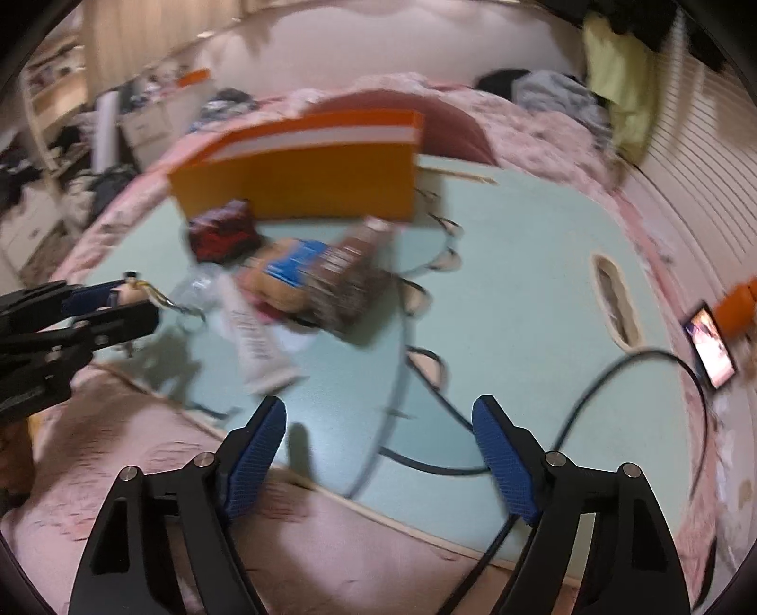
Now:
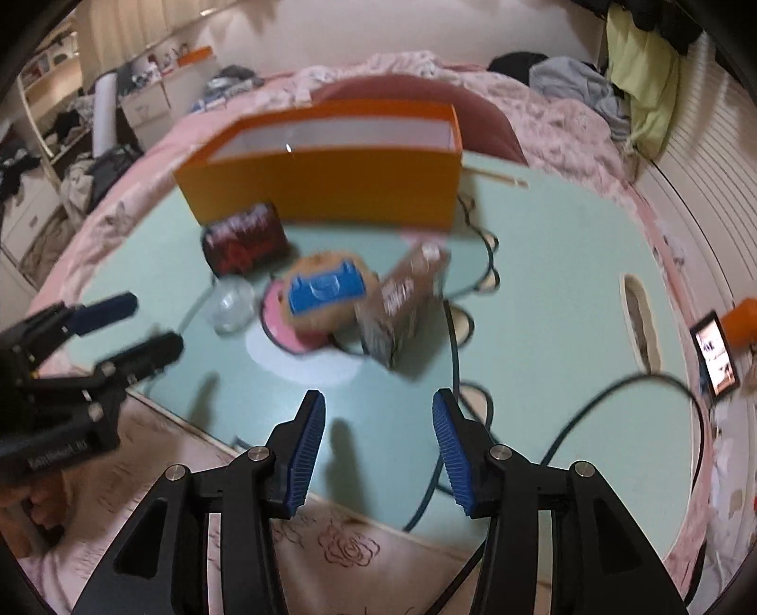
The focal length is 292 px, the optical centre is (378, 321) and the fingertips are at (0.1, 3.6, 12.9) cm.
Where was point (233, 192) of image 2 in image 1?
[216, 192]
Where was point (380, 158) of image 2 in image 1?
[343, 152]
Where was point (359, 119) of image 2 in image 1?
[335, 128]
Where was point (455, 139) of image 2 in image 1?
[418, 137]
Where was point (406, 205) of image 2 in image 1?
[368, 197]
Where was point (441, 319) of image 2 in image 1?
[392, 292]
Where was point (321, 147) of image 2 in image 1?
[293, 147]
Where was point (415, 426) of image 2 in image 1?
[363, 391]
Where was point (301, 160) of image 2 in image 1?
[276, 160]
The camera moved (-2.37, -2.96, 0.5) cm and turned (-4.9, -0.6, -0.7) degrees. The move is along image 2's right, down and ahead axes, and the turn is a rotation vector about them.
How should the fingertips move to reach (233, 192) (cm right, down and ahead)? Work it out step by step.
In image 1: (216, 192)
Lens distortion: too large to triangulate
Depth by eye ~ 20.1 cm
Right of the camera ~ -11.8 cm
Down from the camera ~ -10.6 cm
From the fingertips = (right, down, depth) - fingertips = (-11.8, -10.6, 20.1) - (0.1, 3.6, 12.9) = (-11.9, -14.2, 7.2) cm
Would closing now pinch that exact spot? no
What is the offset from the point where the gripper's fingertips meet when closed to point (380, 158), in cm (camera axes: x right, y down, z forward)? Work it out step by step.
In image 1: (343, 152)
Lens distortion: too large to triangulate
Depth by eye ~ 16.5 cm
Right of the camera ~ 0.1 cm
Down from the camera ~ -10.4 cm
From the fingertips = (right, down, depth) - fingertips = (0.1, -10.4, 16.5) - (0.1, 3.6, 12.9) = (0.0, -14.0, 3.6) cm
Would closing now pinch that exact spot? no
